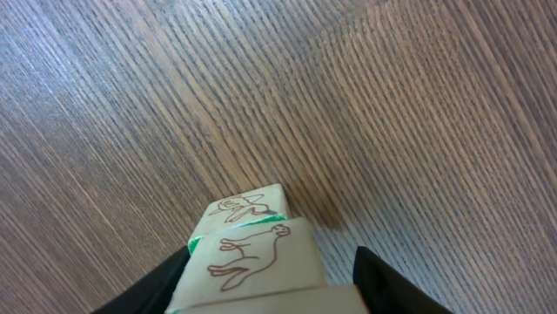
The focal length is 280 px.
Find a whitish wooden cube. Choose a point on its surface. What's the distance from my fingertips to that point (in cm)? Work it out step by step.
Where the fingertips would meet: pixel (275, 260), depth ≈ 9.5 cm
Whitish wooden cube: pixel (252, 261), depth ≈ 7.0 cm
Ahead = object depth - fingertip depth = 7.0 - 9.5 = -2.5 cm
Right of the fingertips ≈ -0.6 cm
Down from the fingertips ≈ -0.9 cm
Straight-line distance = √(ahead² + right² + down²) = √((-2.5)² + (-0.6)² + (-0.9)²) = 2.7 cm
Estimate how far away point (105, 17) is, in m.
0.100
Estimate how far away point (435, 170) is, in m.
0.104
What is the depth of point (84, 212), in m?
0.117
